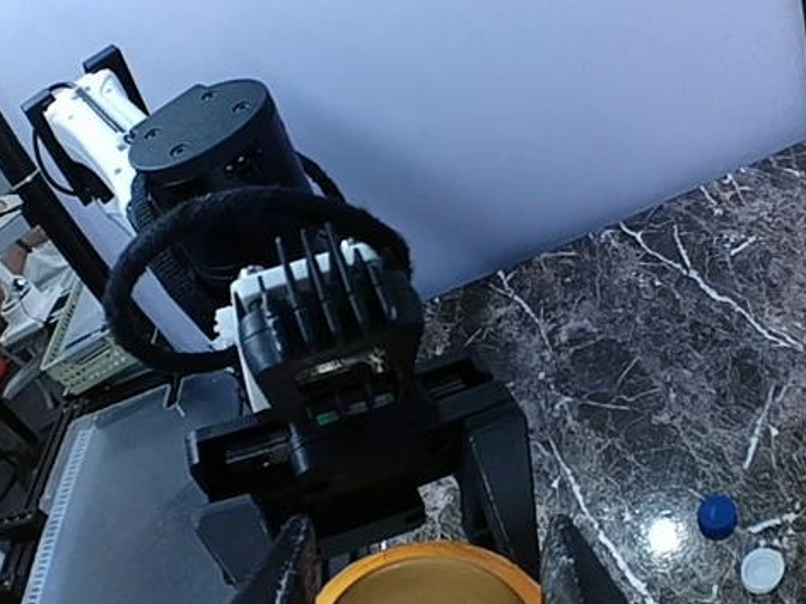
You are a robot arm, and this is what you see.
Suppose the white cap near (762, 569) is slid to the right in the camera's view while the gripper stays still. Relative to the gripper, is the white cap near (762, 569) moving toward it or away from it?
away from it
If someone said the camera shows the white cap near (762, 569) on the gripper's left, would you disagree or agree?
disagree
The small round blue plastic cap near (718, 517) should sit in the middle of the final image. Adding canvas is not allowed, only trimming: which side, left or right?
left
